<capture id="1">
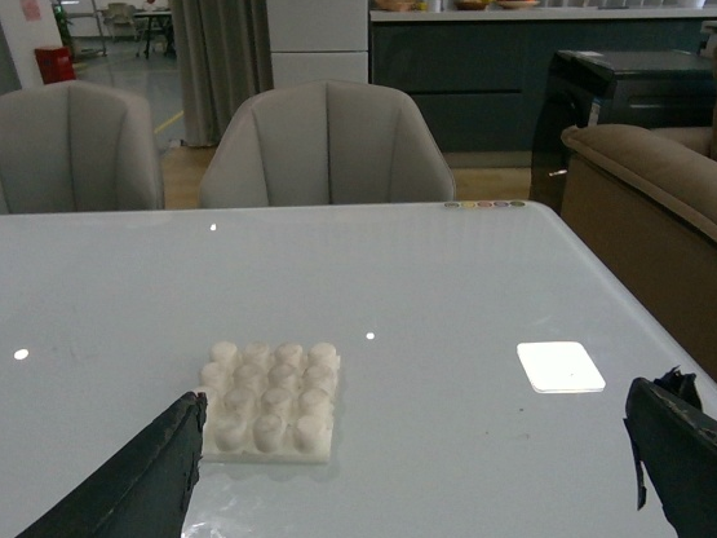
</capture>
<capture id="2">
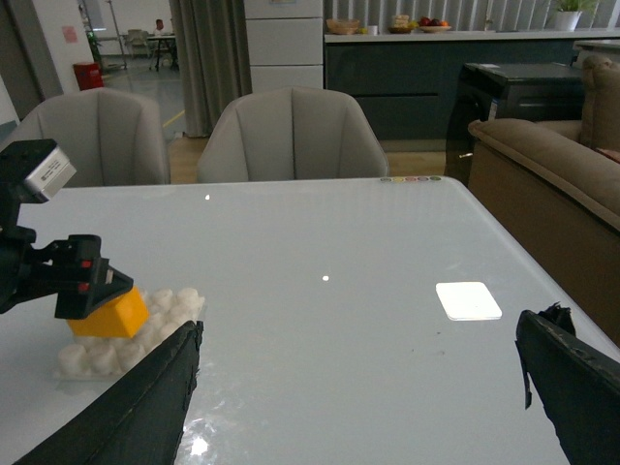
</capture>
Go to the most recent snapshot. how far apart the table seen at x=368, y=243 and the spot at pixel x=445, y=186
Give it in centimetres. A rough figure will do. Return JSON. {"answer_cm": 30}
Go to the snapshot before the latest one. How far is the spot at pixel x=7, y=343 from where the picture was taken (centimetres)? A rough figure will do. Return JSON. {"answer_cm": 56}
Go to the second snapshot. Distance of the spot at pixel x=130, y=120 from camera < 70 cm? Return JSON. {"answer": false}
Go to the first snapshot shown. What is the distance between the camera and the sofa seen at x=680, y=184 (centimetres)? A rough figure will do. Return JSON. {"answer_cm": 120}
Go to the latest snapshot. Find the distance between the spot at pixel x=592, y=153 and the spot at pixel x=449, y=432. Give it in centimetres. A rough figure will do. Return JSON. {"answer_cm": 117}
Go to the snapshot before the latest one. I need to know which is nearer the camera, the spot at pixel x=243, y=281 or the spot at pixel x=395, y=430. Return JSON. {"answer": "spot at pixel x=395, y=430"}
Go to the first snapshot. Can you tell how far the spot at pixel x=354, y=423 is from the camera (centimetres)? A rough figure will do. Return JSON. {"answer_cm": 45}
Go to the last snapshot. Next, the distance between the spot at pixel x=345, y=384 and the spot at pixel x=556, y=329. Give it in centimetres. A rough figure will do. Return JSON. {"answer_cm": 34}
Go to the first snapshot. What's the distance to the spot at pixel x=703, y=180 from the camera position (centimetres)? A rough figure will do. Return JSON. {"answer_cm": 116}
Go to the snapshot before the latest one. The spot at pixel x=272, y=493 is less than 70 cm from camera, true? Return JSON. {"answer": true}
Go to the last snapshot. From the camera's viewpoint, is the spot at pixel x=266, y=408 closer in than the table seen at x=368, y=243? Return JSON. {"answer": true}
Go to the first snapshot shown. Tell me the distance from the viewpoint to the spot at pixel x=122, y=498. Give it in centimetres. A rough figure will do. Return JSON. {"answer_cm": 7}
